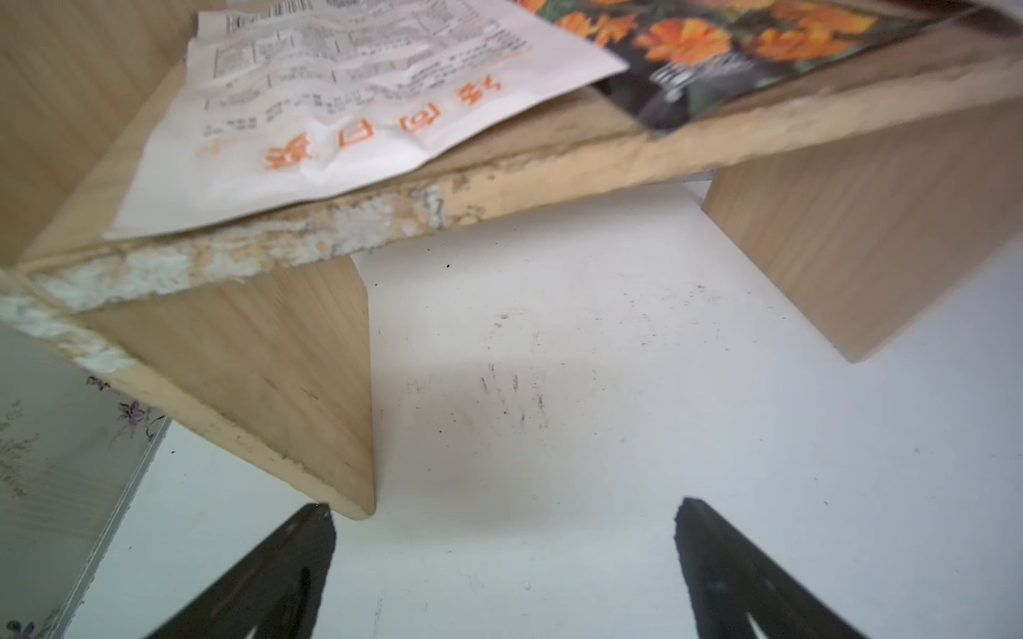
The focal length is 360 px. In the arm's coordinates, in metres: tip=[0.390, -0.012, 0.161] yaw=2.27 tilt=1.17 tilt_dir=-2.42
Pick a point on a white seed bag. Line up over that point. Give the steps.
White seed bag: pixel (332, 91)
Going straight down, the gripper lands at: (518, 582)
Offset right in the picture ≈ -0.043 m
Offset up in the picture ≈ 0.081 m
Picture right, in the arm's axes = (cos(yaw), sin(yaw)) = (cos(2.27), sin(2.27)) = (-0.644, 0.765)
Picture up, in the arm's axes = (-sin(yaw), cos(yaw)) = (-0.765, -0.644)
Move = offset right · picture right + offset up · picture up = -0.043 · (-0.644, 0.765) + 0.081 · (-0.765, -0.644) = (-0.034, -0.085) m
New position = tip + move = (0.390, -0.012) + (-0.034, -0.085) = (0.356, -0.097) m
Length of the move = √((-0.034)² + (-0.085)²) = 0.092 m
Lined up before moving (within 0.02 m)? 0.092 ≥ 0.02, so no
